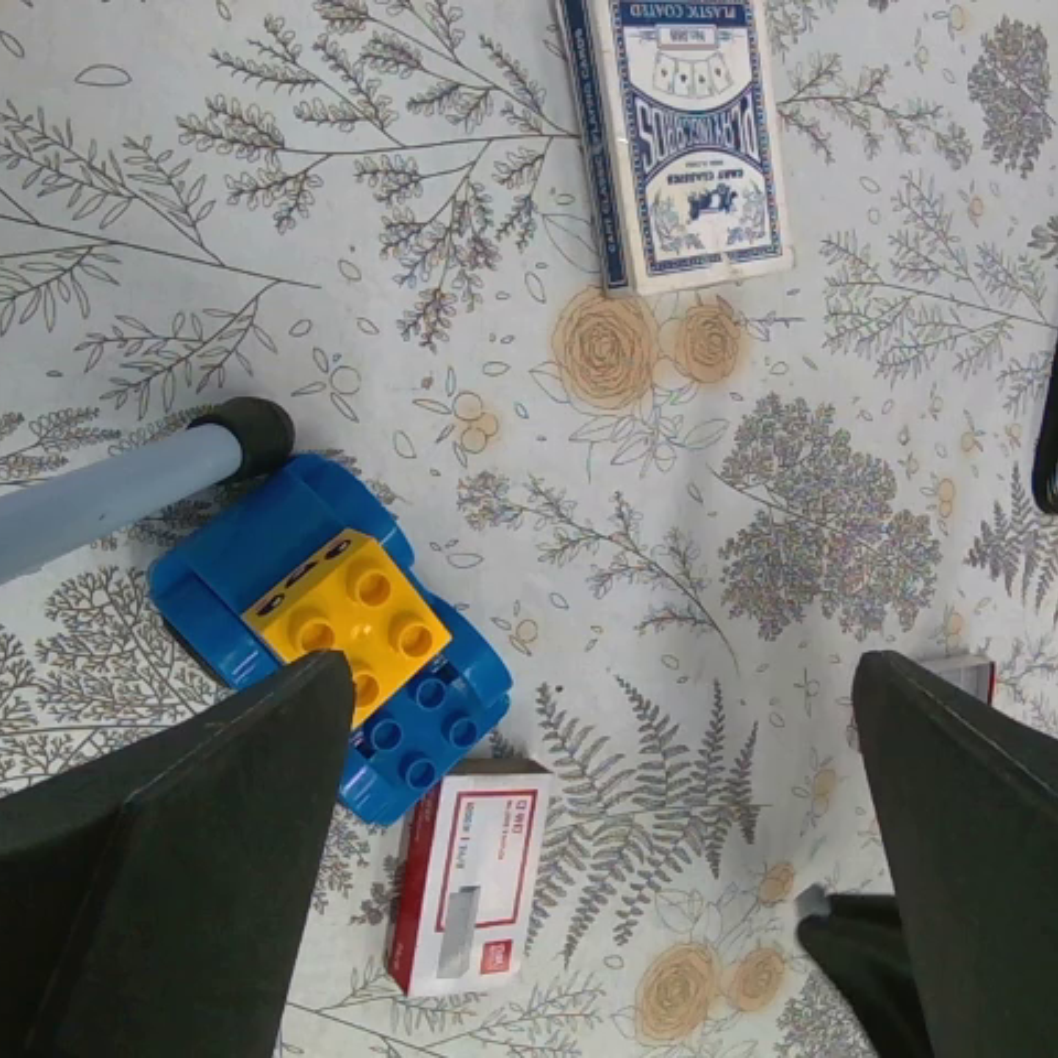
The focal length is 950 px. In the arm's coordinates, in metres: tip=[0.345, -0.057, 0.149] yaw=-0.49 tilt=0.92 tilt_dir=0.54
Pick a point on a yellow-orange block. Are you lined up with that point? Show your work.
Yellow-orange block: at (347, 605)
Spot straight below the gripper: (414, 586)
Offset right in the picture ~ -0.016 m
Offset up in the picture ~ -0.003 m
Picture right, in the arm's axes = (cos(yaw), sin(yaw)) = (cos(-0.49), sin(-0.49)) = (0.882, -0.471)
Picture up, in the arm's axes = (-sin(yaw), cos(yaw)) = (0.471, 0.882)
Move = offset right * picture right + offset up * picture up = -0.016 * (0.882, -0.471) + (-0.003) * (0.471, 0.882) = (-0.016, 0.005) m
New position = tip + move = (0.345, -0.057) + (-0.016, 0.005) = (0.329, -0.052) m
Distance to move = sqrt((-0.016)**2 + 0.005**2) = 0.017 m
Lined up (within 0.02 m)? 0.017 < 0.02, so yes
